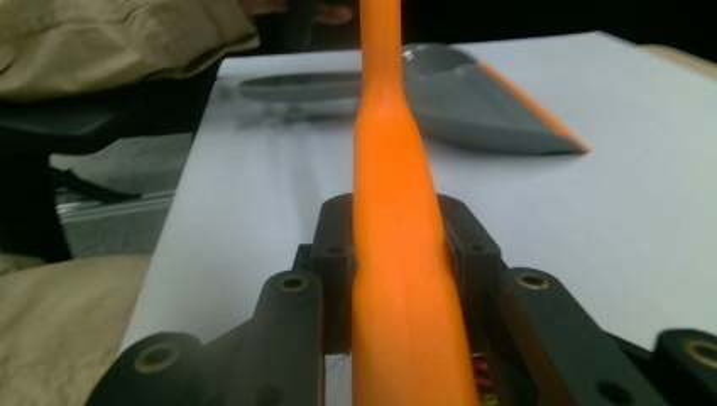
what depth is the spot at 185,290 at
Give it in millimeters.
around 182 millimeters
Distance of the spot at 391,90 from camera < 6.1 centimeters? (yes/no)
no
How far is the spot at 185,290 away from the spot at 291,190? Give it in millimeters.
around 90 millimeters
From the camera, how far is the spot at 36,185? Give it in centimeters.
around 32.8 centimeters
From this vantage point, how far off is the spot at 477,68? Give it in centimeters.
around 38.5 centimeters
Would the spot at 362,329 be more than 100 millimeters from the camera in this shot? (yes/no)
no
